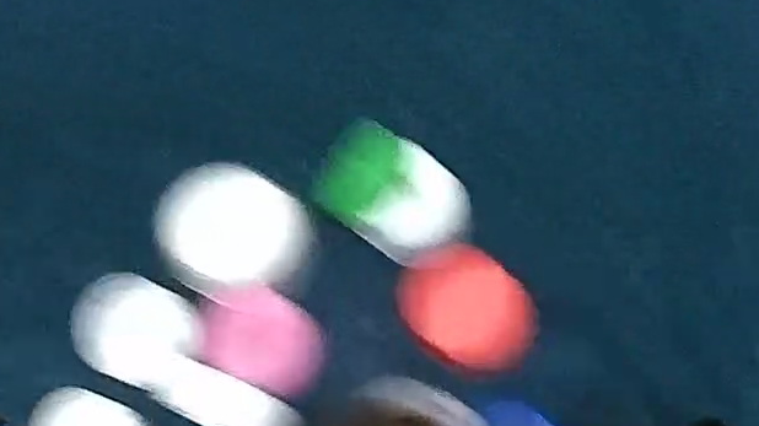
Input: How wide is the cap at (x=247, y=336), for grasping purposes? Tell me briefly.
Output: The width of the cap at (x=247, y=336) is 3.6 centimeters.
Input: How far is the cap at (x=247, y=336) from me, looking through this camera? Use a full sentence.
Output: Along the camera's viewing axis, the cap at (x=247, y=336) is 20.2 centimeters out.
